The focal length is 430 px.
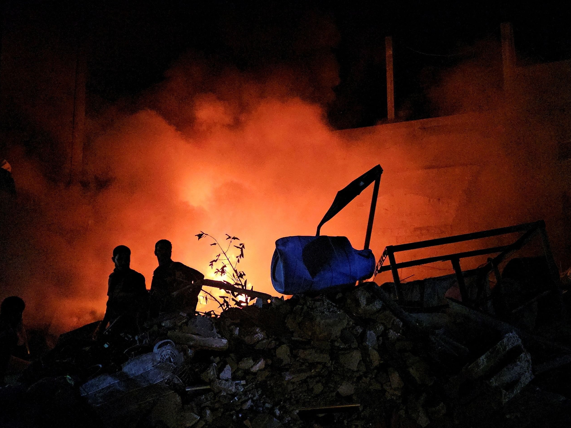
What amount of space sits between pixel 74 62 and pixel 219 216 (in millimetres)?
5203

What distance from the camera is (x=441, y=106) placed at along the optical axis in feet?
37.1

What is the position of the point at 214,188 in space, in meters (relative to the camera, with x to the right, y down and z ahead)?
(-2.04, -0.73, 12.43)

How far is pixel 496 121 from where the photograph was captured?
9.79 meters

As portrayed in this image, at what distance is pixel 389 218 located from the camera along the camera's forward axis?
1057 cm

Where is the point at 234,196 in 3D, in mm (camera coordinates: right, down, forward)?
(-1456, -505, 12394)

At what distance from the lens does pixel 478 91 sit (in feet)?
34.4

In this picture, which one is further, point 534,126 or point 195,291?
point 534,126

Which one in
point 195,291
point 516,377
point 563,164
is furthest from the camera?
point 563,164

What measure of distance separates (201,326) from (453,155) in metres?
8.14

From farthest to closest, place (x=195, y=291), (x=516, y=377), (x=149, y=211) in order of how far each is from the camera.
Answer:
(x=149, y=211), (x=195, y=291), (x=516, y=377)

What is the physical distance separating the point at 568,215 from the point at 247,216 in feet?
26.0

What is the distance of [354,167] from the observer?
11.3m

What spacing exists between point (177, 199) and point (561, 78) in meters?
9.95

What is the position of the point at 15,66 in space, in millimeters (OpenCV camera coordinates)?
(-5344, -2927, 8697)

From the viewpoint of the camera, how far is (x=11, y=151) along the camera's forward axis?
860 cm

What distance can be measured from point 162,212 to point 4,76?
4.75m

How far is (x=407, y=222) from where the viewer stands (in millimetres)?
10388

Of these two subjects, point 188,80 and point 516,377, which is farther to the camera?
point 188,80

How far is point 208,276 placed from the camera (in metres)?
11.6

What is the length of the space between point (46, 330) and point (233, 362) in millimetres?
6786

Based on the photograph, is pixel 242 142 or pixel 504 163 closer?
pixel 504 163

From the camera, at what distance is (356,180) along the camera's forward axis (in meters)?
4.85
